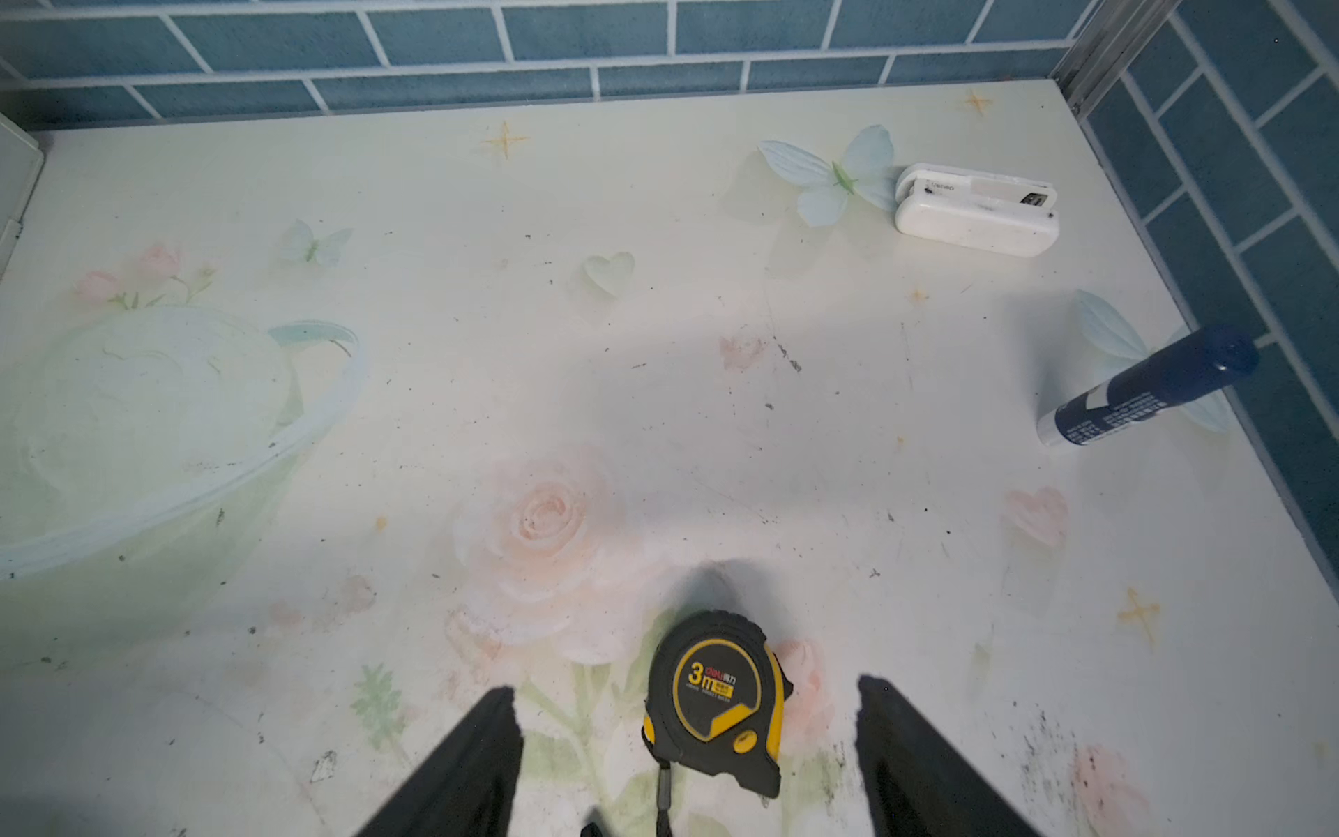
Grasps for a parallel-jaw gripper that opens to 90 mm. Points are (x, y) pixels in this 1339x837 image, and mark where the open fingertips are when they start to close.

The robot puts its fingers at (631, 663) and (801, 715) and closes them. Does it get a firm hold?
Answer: Yes

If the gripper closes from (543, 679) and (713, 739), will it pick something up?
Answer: No

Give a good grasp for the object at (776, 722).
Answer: [[630, 654], [804, 718]]

